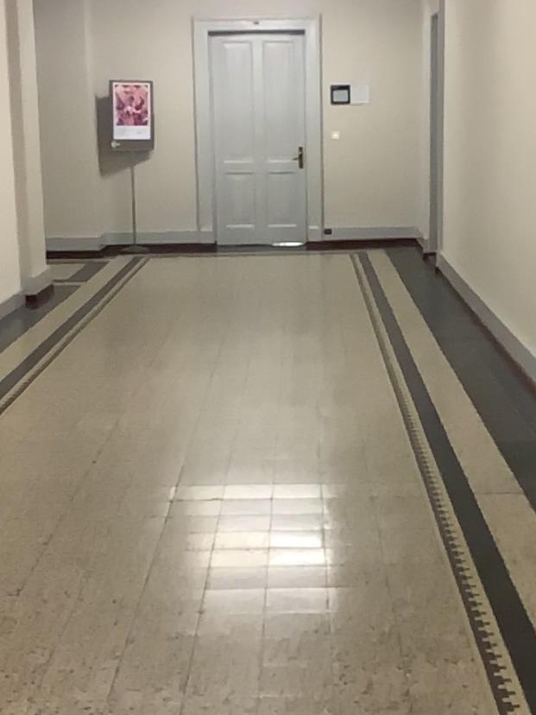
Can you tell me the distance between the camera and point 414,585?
173 inches

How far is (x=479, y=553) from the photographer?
466 centimetres

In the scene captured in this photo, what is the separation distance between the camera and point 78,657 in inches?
154

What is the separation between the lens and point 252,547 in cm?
480

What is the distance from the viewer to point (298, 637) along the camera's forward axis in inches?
159
